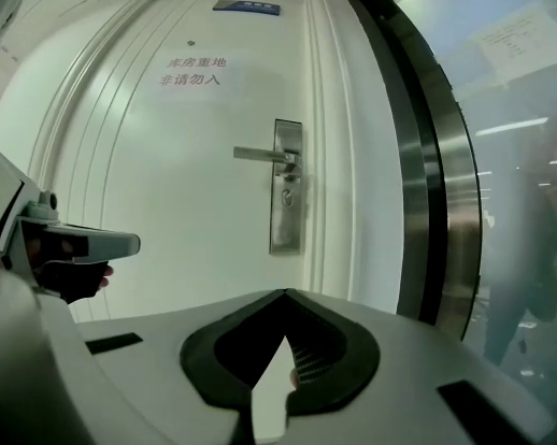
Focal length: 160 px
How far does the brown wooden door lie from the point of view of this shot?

I can't find the brown wooden door in this picture.

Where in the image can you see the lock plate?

(285,225)

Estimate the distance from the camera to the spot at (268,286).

363 mm

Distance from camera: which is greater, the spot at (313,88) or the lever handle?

the spot at (313,88)

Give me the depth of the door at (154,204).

320 mm

